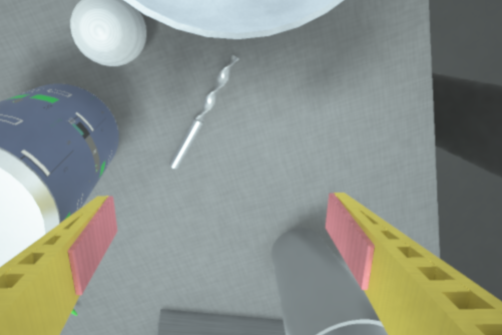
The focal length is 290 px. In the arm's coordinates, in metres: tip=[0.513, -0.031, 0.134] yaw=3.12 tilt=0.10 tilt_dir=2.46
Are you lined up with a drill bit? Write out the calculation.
Drill bit: pixel (200, 117)
Spot straight below the gripper: (209, 126)
Offset right in the image ≈ -0.006 m
Offset up in the image ≈ 0.009 m
Image right, in the arm's axes = (cos(yaw), sin(yaw)) = (cos(3.12), sin(3.12)) = (-1.000, 0.022)
Image up, in the arm's axes = (-sin(yaw), cos(yaw)) = (-0.022, -1.000)
Move = offset right * image right + offset up * image up = -0.006 * (-1.000, 0.022) + 0.009 * (-0.022, -1.000) = (0.006, -0.009) m
Goal = tip + move = (0.513, -0.031) + (0.006, -0.009) = (0.519, -0.040) m
Length of the move = sqrt(0.006^2 + (-0.009)^2) = 0.011 m
Lined up (within 0.02 m)? 0.011 < 0.02, so yes
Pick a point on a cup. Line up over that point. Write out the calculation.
Cup: pixel (325, 308)
Spot straight below the gripper: (209, 126)
Offset right in the image ≈ 0.067 m
Offset up in the image ≈ -0.098 m
Image right, in the arm's axes = (cos(yaw), sin(yaw)) = (cos(3.12), sin(3.12)) = (-1.000, 0.022)
Image up, in the arm's axes = (-sin(yaw), cos(yaw)) = (-0.022, -1.000)
Move = offset right * image right + offset up * image up = 0.067 * (-1.000, 0.022) + (-0.098) * (-0.022, -1.000) = (-0.065, 0.099) m
Goal = tip + move = (0.513, -0.031) + (-0.065, 0.099) = (0.448, 0.068) m
Length of the move = sqrt((-0.065)^2 + 0.099^2) = 0.118 m
Lined up already (within 0.02 m)? 0.118 >= 0.02, so no
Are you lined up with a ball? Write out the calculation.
Ball: pixel (108, 29)
Spot straight below the gripper: (209, 126)
Offset right in the image ≈ -0.056 m
Offset up in the image ≈ 0.073 m
Image right, in the arm's axes = (cos(yaw), sin(yaw)) = (cos(3.12), sin(3.12)) = (-1.000, 0.022)
Image up, in the arm's axes = (-sin(yaw), cos(yaw)) = (-0.022, -1.000)
Move = offset right * image right + offset up * image up = -0.056 * (-1.000, 0.022) + 0.073 * (-0.022, -1.000) = (0.054, -0.074) m
Goal = tip + move = (0.513, -0.031) + (0.054, -0.074) = (0.567, -0.105) m
Length of the move = sqrt(0.054^2 + (-0.074)^2) = 0.092 m
Lined up (within 0.02 m)? 0.092 >= 0.02, so no
